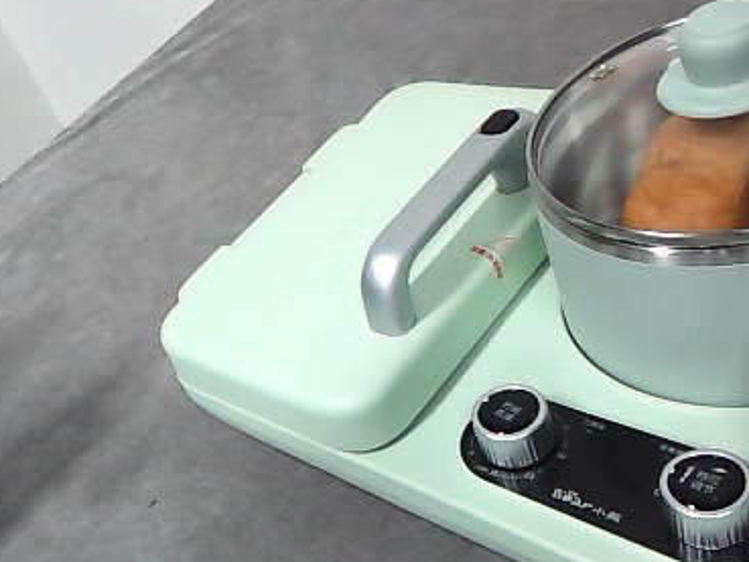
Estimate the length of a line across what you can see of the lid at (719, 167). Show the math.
True size ≈ 9.8 cm
Endpoints: (719, 1), (719, 260)
Size in the image = 260 − 1 = 259 px
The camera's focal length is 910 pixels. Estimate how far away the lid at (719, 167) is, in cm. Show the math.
Depth = focal length × true size / size in the image = 910 × 9.8 / 259 = 34.4 cm
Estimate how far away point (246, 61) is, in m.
0.916
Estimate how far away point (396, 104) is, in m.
0.573
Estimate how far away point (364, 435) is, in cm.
42.9
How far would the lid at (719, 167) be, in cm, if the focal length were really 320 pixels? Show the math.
Depth = focal length × true size / size in the image = 320 × 9.8 / 259 = 12.1 cm
